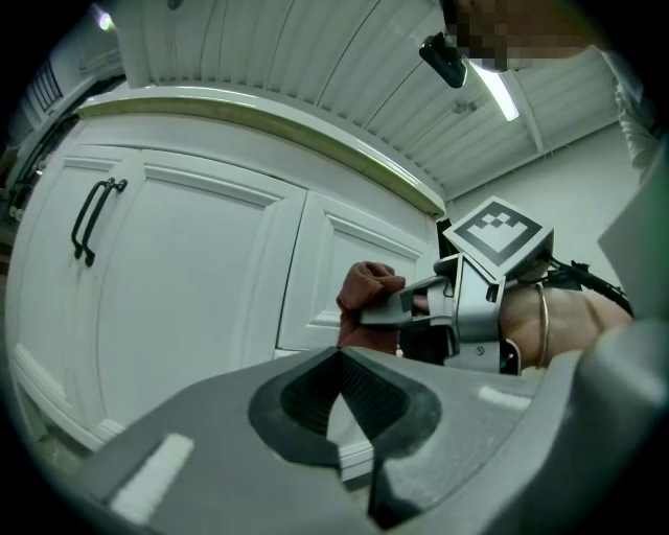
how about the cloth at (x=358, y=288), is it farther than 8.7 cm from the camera yes
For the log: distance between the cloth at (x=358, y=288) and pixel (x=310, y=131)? approximately 27.0 cm
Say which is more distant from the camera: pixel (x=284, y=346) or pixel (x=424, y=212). pixel (x=424, y=212)
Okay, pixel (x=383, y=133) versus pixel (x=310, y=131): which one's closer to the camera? pixel (x=310, y=131)
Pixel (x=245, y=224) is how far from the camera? approximately 18.4 cm
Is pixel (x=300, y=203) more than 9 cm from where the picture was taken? yes
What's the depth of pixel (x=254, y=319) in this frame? approximately 16.7 cm
